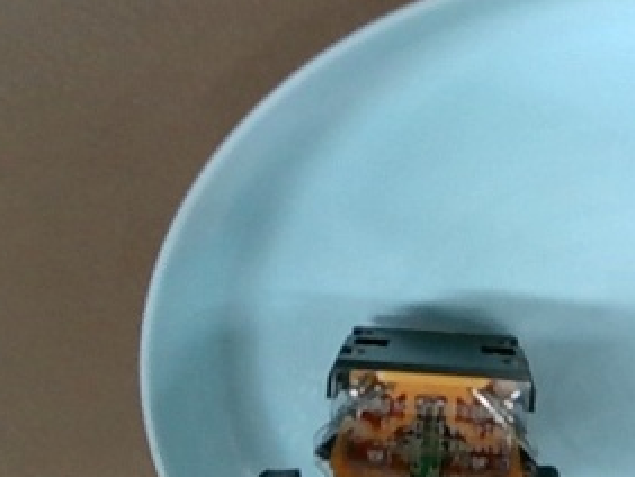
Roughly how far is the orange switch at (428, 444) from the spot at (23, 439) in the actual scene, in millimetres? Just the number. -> 110
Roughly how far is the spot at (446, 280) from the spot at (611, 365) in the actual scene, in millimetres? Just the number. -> 36
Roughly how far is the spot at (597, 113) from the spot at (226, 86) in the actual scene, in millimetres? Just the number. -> 66
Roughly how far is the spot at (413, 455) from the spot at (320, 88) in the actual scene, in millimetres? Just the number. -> 62
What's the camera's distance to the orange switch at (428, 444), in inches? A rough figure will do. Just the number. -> 6
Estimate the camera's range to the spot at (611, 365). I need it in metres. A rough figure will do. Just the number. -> 0.16
